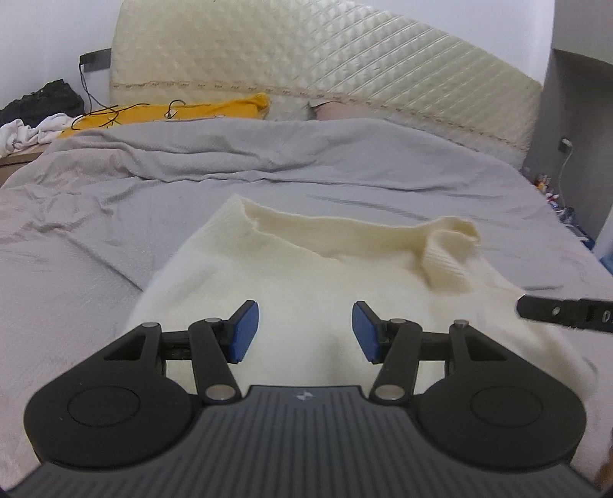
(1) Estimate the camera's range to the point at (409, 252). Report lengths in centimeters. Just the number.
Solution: 34.3
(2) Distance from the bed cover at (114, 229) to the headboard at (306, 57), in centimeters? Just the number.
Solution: 82.4
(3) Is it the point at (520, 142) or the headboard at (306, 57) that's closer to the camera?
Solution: headboard at (306, 57)
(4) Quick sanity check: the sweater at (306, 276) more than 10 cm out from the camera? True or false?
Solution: true
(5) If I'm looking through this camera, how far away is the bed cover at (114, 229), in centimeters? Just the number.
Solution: 35.5
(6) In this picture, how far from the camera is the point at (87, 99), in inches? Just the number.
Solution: 32.7
